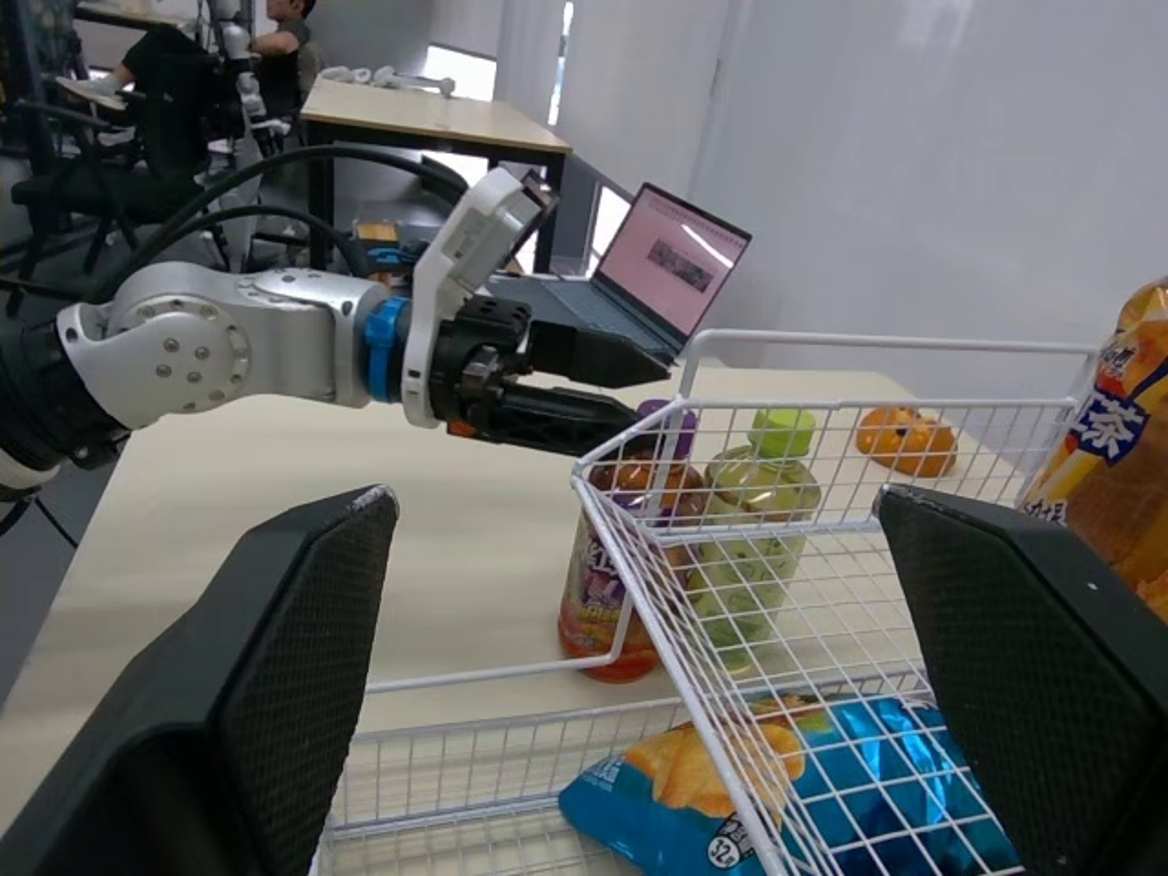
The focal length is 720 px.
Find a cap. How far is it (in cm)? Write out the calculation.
Location: (785, 429)
Edges: (750, 433), (813, 433)
Apparent size = 813 - 750 = 63 px
Physical size ≈ 2.9 cm
Distance from the camera = focal length · physical size / apparent size = 720 · 2.9 / 63 = 33.1 cm
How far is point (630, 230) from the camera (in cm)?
133.4
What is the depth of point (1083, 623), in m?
0.064
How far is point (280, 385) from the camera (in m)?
0.323
